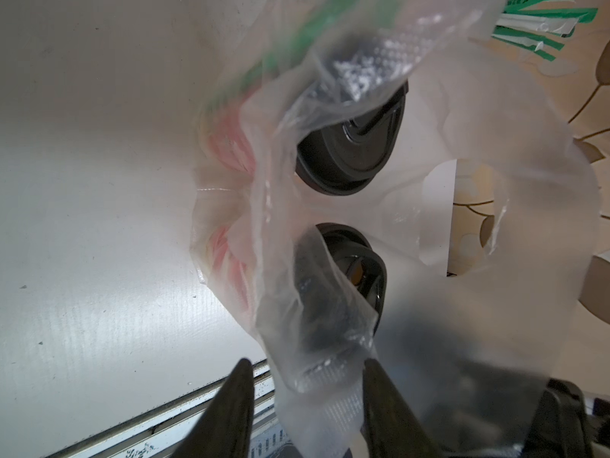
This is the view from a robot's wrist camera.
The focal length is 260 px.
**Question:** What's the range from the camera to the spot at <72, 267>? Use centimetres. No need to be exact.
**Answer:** 21 cm

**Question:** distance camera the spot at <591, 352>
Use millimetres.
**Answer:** 521 mm

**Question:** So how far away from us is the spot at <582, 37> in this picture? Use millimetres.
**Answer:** 493 mm

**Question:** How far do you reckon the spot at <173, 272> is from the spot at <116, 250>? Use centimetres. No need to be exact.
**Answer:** 5 cm

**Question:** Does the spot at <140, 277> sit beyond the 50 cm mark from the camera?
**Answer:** no

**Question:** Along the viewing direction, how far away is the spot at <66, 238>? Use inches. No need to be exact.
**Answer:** 8 in

